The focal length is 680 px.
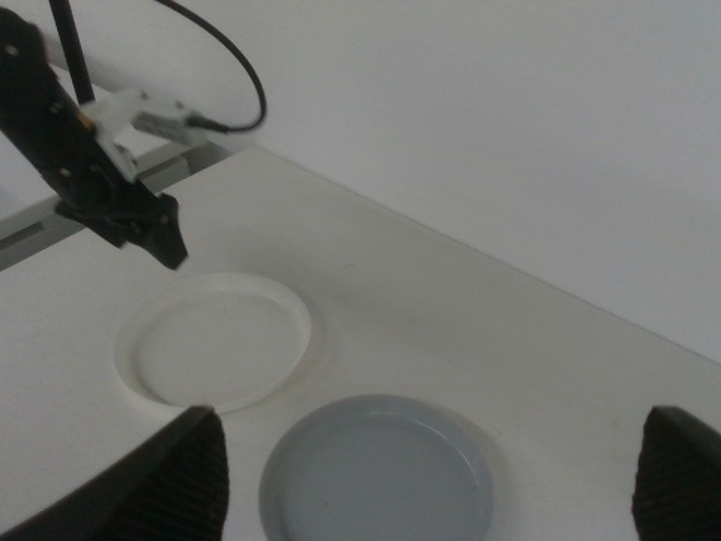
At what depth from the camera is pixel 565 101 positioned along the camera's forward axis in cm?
62.7

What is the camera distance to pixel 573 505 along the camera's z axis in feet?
1.767

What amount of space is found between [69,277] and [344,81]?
1.258 ft

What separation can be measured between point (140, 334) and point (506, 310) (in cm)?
37.5

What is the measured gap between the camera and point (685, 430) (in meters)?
0.101

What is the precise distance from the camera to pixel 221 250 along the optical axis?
31.43 inches

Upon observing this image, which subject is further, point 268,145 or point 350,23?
point 268,145

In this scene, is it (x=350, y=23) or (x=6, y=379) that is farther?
(x=350, y=23)

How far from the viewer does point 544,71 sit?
0.627 meters

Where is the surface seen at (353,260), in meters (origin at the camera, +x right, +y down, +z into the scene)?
(-0.008, -0.011, 0.775)

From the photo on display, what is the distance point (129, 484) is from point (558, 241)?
0.675 m

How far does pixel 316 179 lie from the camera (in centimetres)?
90.5

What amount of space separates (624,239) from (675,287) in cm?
6.7

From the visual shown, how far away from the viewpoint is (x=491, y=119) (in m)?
0.698

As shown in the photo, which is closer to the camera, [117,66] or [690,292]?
[690,292]

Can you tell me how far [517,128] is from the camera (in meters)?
0.680

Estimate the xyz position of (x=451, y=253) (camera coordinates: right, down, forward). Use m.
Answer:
(0.105, -0.020, 0.779)
